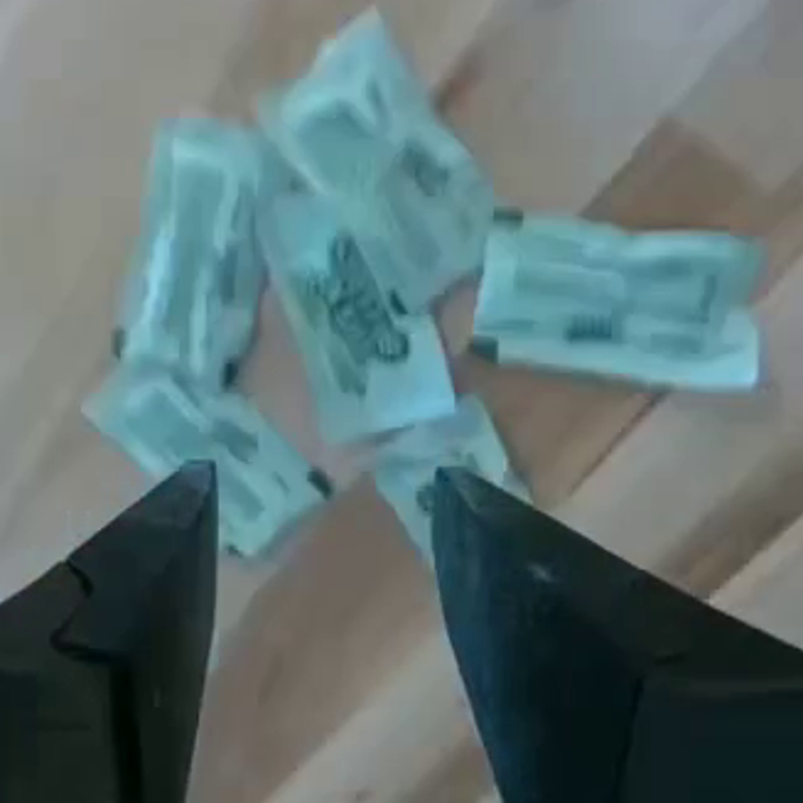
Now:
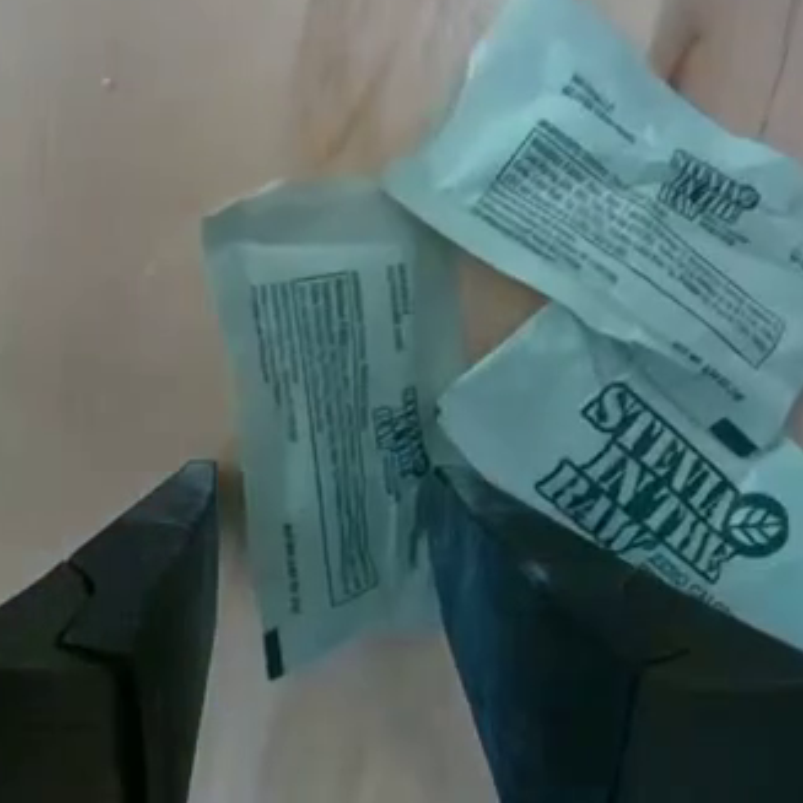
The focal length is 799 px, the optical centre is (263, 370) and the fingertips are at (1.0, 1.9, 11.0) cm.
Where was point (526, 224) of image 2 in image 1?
[323, 154]
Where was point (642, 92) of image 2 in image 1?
[403, 102]
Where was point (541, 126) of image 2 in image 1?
[346, 102]
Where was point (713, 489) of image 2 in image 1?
[377, 315]
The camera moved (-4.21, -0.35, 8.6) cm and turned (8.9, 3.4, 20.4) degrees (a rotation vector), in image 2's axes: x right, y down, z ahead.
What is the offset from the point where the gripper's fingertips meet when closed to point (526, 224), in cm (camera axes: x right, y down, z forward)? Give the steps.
Same point in image 1: (323, 154)
Lens distortion: small
With the camera's turn undone = (323, 154) rotated by (-8.9, -3.4, -20.4) degrees = (220, 282)
Parallax in x = 220 − 526 = -306 px
Pixels from centre = 220 − 263 = -43 px
Depth = (focal length × move right − pixels from centre × move ahead) ÷ parallax = (799 × (-4.21) − (-43) × 8.6) ÷ (-306) = (-3363.79 − (-369.8)) ÷ (-306) = -2993.99 ÷ (-306) = 9.8 cm
Right of the camera = (x − centre x) × depth ÷ focal length = (526 − 263) × 9.8 ÷ 799 = 3.2 cm
Down from the camera = (y − centre y) × depth ÷ focal length = (224 − 370) × 9.8 ÷ 799 = -1.8 cm
From the fingertips = (right, down, depth) − fingertips = (3.2, -1.8, 9.8) − (1.0, 1.9, 11.0) = (2.2, -3.7, -1.2) cm
Between the fingers? no
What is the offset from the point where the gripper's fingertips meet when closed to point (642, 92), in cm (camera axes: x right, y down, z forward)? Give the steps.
Same point in image 1: (403, 102)
Lens distortion: small
With the camera's turn undone = (403, 102) rotated by (-8.9, -3.4, -20.4) degrees = (275, 211)
Parallax in x = 275 − 642 = -367 px
Pixels from centre = 275 − 263 = 12 px
Depth = (focal length × move right − pixels from centre × move ahead) ÷ parallax = (799 × (-4.21) − 12 × 8.6) ÷ (-367) = (-3363.79 − 103.2) ÷ (-367) = -3466.99 ÷ (-367) = 9.4 cm
Right of the camera = (x − centre x) × depth ÷ focal length = (642 − 263) × 9.4 ÷ 799 = 4.5 cm
Down from the camera = (y − centre y) × depth ÷ focal length = (92 − 370) × 9.4 ÷ 799 = -3.3 cm
From the fingertips = (right, down, depth) − fingertips = (4.5, -3.3, 9.4) − (1.0, 1.9, 11.0) = (3.5, -5.2, -1.6) cm
Between the fingers? no
